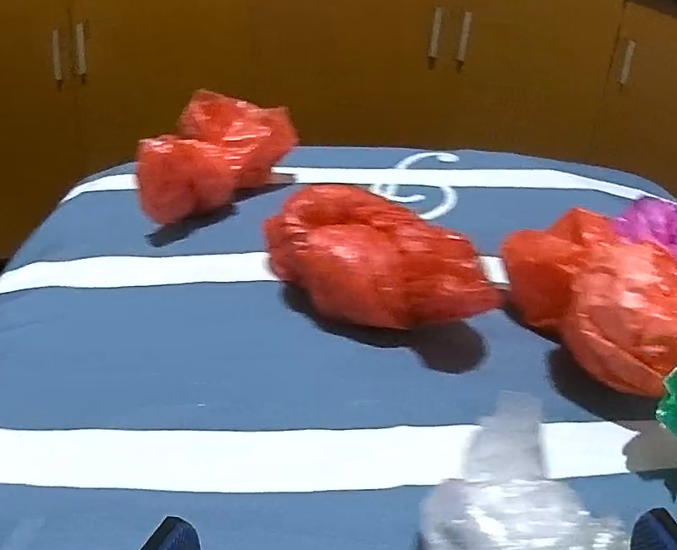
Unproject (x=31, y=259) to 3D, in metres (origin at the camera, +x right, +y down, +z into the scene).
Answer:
(-0.207, -0.019, 0.309)

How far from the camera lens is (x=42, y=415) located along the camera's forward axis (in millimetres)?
199

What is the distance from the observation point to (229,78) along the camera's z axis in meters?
0.987

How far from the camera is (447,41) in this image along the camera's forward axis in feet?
3.178

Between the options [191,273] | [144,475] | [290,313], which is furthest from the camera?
[191,273]

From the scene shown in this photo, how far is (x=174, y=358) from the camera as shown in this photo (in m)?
0.231

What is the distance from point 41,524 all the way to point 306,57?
3.194 feet

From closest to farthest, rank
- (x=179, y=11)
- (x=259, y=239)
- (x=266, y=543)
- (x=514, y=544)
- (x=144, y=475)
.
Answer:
(x=514, y=544) → (x=266, y=543) → (x=144, y=475) → (x=259, y=239) → (x=179, y=11)

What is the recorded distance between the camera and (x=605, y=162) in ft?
3.679

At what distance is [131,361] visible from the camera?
0.748 ft

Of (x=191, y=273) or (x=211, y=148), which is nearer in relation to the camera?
(x=191, y=273)

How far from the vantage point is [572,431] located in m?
0.194

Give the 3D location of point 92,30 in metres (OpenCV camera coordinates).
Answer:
(-0.506, -0.508, 0.892)

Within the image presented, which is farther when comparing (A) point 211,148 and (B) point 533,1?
(B) point 533,1

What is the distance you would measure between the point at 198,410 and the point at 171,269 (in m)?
0.113

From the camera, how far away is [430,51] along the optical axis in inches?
38.59

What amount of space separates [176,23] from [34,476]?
3.145 ft

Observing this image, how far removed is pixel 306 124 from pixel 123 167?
670 millimetres

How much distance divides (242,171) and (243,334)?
0.483ft

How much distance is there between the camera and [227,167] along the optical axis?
1.082 feet

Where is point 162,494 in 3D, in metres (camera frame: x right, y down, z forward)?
(-0.066, 0.076, 0.170)

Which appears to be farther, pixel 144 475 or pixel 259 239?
pixel 259 239

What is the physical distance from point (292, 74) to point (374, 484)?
3.137 ft
